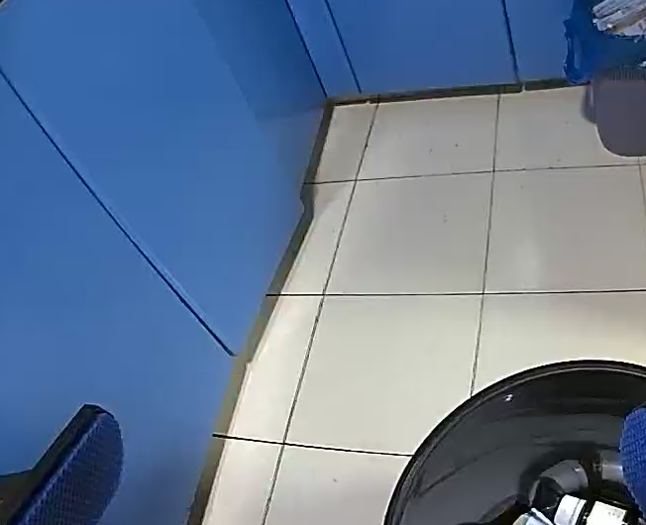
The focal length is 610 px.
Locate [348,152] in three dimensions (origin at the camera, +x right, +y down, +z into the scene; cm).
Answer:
(5.6, -25.0, 136.9)

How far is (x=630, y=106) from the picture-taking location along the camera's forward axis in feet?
3.235

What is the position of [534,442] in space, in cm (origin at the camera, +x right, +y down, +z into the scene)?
(15.1, 13.1, 40.9)

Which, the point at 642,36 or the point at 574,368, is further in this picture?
the point at 642,36

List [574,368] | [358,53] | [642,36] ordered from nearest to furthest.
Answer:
[574,368], [642,36], [358,53]

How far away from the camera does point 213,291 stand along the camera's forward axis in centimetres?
98.9

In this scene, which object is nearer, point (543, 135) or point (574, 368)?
point (574, 368)

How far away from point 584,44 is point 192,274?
0.780 meters

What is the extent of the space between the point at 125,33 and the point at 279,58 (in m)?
0.487

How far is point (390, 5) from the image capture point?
1.197 meters

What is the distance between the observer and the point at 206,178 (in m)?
0.966

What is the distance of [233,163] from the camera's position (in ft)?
3.375

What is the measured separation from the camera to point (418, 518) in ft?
1.104

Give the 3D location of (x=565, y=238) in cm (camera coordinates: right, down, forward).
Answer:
(42.6, -4.2, 101.8)

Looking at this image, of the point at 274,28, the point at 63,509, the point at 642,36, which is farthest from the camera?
the point at 274,28

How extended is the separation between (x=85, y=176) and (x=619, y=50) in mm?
848

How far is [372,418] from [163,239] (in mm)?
420

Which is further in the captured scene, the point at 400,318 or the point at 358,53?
the point at 358,53

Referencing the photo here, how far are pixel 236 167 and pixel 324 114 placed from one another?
0.455 metres

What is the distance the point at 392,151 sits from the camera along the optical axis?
4.329ft

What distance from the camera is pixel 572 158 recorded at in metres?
1.126

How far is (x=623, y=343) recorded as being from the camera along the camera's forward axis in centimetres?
85.7

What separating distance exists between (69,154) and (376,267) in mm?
613
